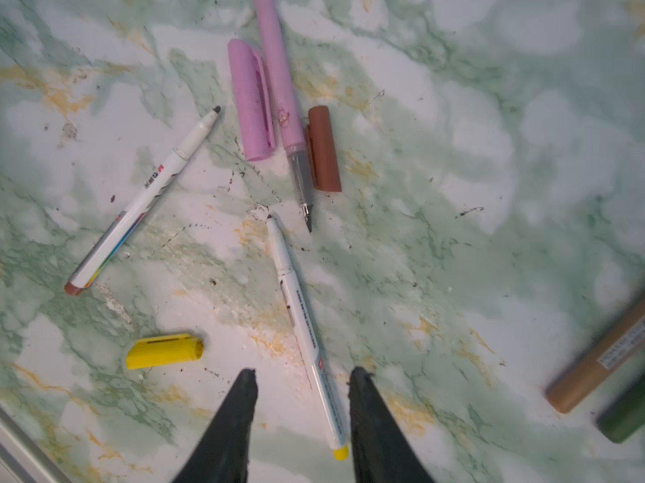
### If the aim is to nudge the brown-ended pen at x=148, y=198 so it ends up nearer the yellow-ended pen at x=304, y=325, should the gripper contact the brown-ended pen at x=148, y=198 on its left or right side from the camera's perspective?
left

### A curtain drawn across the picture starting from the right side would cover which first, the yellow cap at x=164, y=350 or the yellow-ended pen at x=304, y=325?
the yellow-ended pen

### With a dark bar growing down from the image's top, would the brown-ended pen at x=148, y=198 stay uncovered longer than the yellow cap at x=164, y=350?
no

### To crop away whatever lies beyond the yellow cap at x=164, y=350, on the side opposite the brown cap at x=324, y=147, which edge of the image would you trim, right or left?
left

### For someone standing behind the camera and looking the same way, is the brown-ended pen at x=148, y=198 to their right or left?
left

